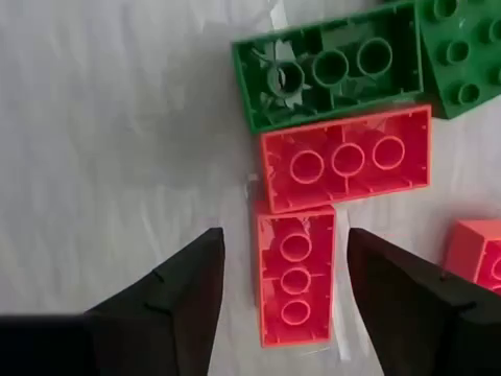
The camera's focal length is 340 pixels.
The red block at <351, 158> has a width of 3cm.
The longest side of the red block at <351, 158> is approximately 6cm.
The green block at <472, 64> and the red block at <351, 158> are 6cm apart.
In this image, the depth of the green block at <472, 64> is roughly 12cm.
